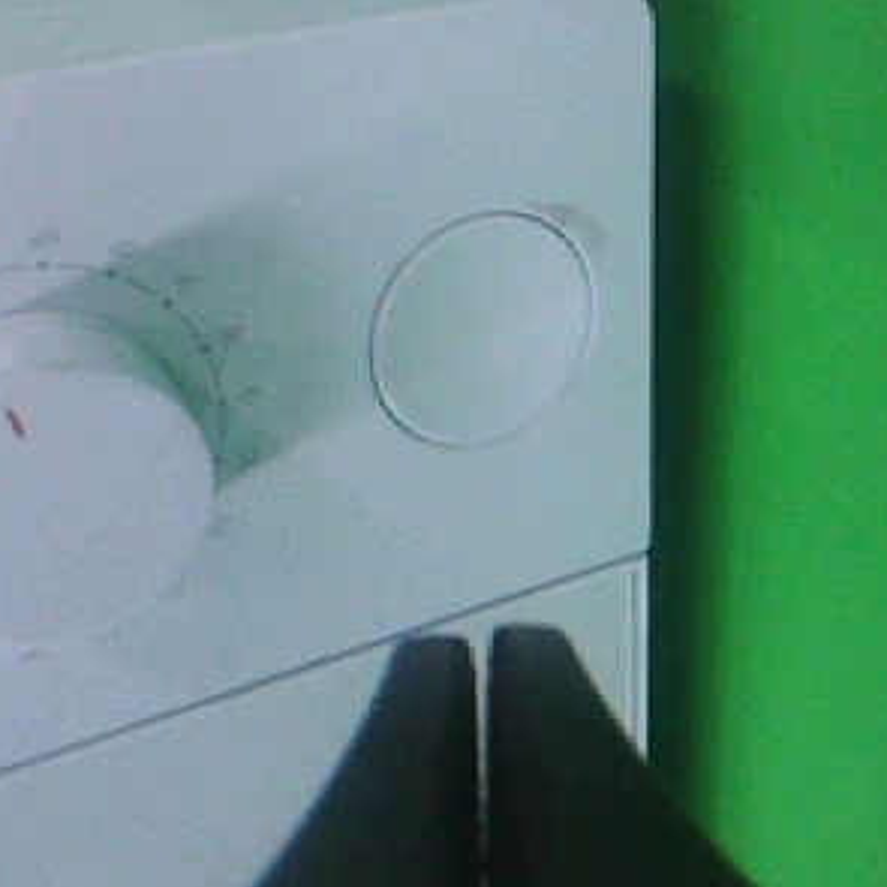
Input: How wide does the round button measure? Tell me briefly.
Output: About 3.6 cm.
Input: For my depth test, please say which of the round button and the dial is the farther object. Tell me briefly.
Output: Looks like the round button.
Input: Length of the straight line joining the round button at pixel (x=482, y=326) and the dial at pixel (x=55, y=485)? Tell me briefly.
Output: 6.5 cm
